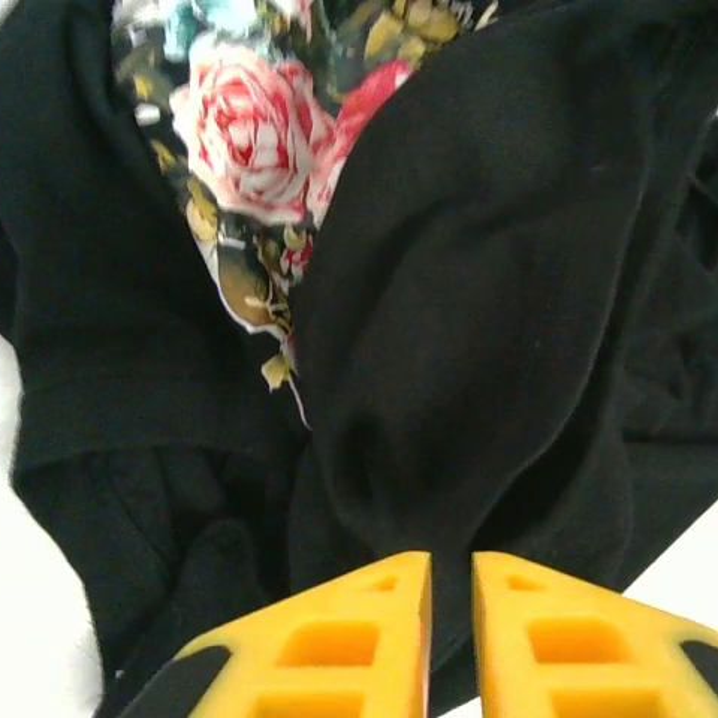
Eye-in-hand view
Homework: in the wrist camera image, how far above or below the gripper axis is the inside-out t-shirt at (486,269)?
2.4 cm up

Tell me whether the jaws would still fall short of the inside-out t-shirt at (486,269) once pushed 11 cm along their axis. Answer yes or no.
No

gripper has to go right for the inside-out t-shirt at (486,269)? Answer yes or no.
Yes

